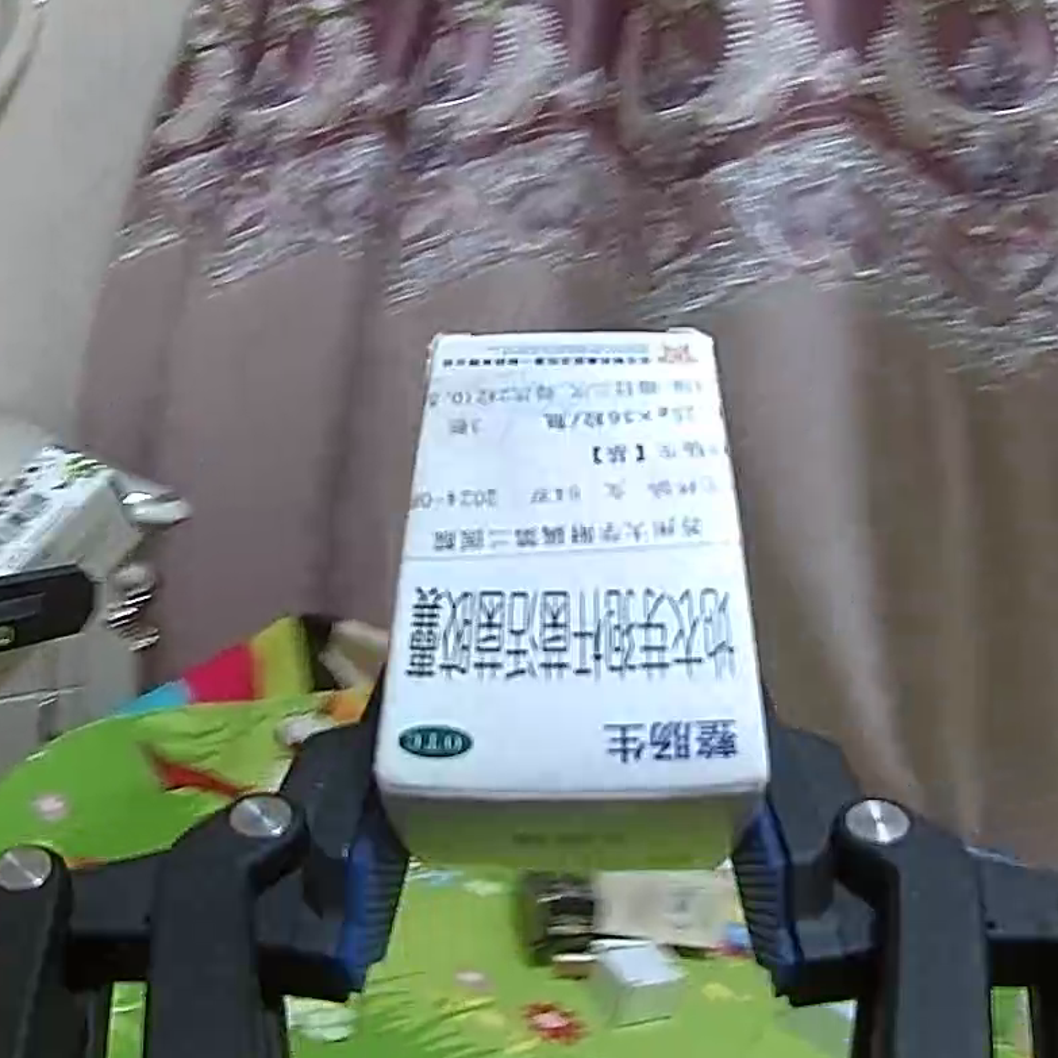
the wider white box near (573, 573) breadth	4.0 cm
